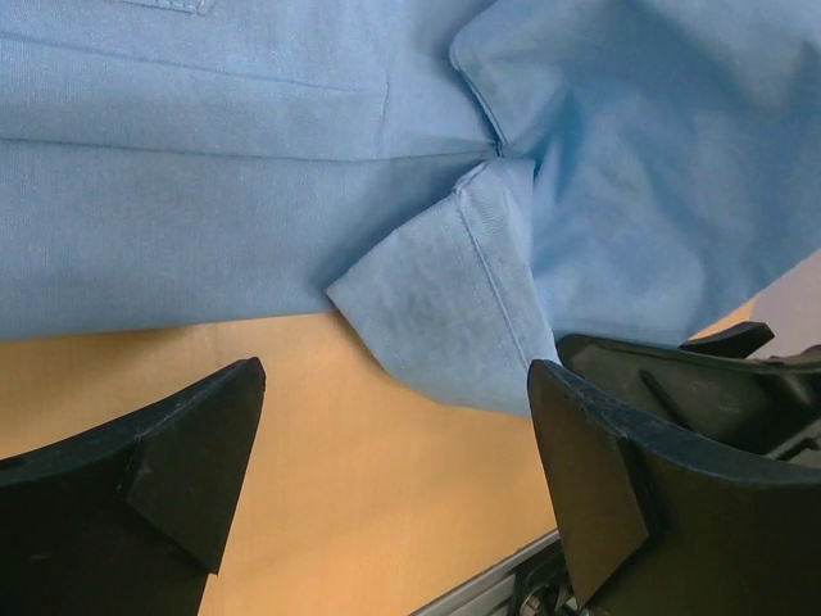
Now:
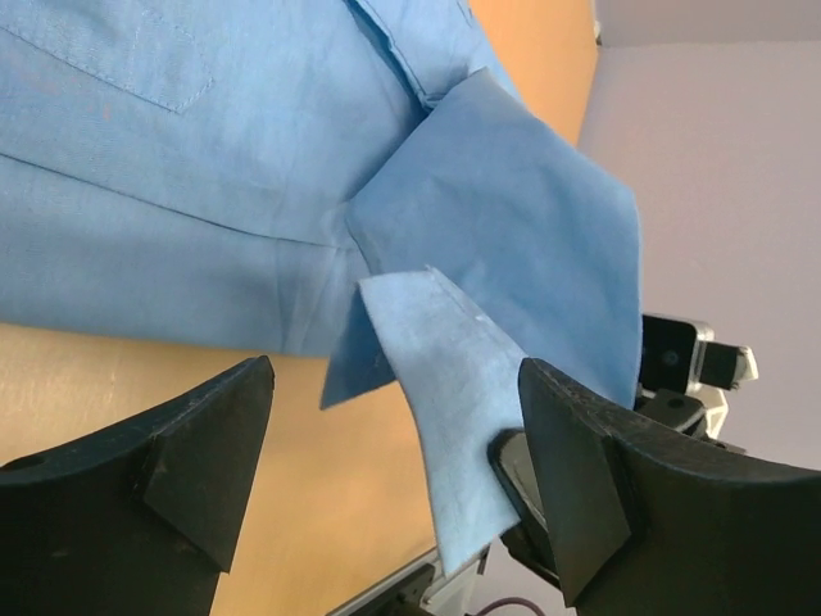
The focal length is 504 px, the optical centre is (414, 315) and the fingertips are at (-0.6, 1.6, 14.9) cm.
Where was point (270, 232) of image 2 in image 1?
[376, 154]
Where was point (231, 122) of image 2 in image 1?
[286, 7]
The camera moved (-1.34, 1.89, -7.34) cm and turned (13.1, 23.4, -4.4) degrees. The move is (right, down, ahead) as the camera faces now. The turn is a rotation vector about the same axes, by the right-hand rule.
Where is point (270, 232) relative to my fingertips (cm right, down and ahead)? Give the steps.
Same point in image 1: (376, 154)
Lens distortion: small
Without the rotation = (376, 154) rotated by (-13.1, -23.4, 4.4) degrees = (166, 253)
Parallax in x = 166 − 270 = -104 px
Pixels from centre = 166 − 414 = -248 px
Depth = (focal length × move right − pixels from centre × move ahead) ÷ parallax = (504 × (-1.34) − (-248) × (-7.34)) ÷ (-104) = (-675.36 − 1820.32) ÷ (-104) = -2495.68 ÷ (-104) = 24.0 cm
Right of the camera = (x − centre x) × depth ÷ focal length = (270 − 414) × 24.0 ÷ 504 = -6.9 cm
Down from the camera = (y − centre y) × depth ÷ focal length = (232 − 315) × 24.0 ÷ 504 = -4.0 cm
Offset = (right, down, depth) − fingertips = (-6.9, -4.0, 24.0) − (-0.6, 1.6, 14.9) = (-6.3, -5.6, 9.1) cm
Between the fingers? no
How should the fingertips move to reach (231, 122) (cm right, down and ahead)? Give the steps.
Same point in image 1: (286, 7)
Lens distortion: small
Without the rotation = (286, 7) rotated by (-13.1, -23.4, 4.4) degrees = (83, 90)
Parallax in x = 83 − 231 = -148 px
Pixels from centre = 83 − 414 = -331 px
Depth = (focal length × move right − pixels from centre × move ahead) ÷ parallax = (504 × (-1.34) − (-331) × (-7.34)) ÷ (-148) = (-675.36 − 2429.54) ÷ (-148) = -3104.9 ÷ (-148) = 21.0 cm
Right of the camera = (x − centre x) × depth ÷ focal length = (231 − 414) × 21.0 ÷ 504 = -7.6 cm
Down from the camera = (y − centre y) × depth ÷ focal length = (122 − 315) × 21.0 ÷ 504 = -8.0 cm
Offset = (right, down, depth) − fingertips = (-7.6, -8.0, 21.0) − (-0.6, 1.6, 14.9) = (-7.0, -9.6, 6.1) cm
Between the fingers? no
